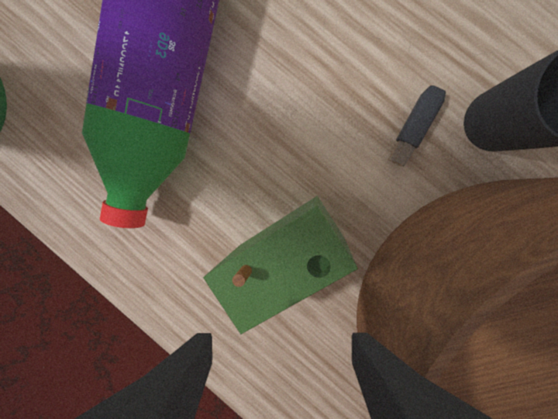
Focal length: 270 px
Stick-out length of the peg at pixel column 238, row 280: 0.015 metres
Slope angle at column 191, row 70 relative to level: 78°
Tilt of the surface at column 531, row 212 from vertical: 1°
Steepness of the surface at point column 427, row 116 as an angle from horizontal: 2°
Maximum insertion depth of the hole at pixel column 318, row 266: 0.010 metres
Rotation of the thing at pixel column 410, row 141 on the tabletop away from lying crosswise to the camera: 64°
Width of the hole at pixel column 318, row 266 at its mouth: 0.012 metres
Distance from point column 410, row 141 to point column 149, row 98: 0.172 metres
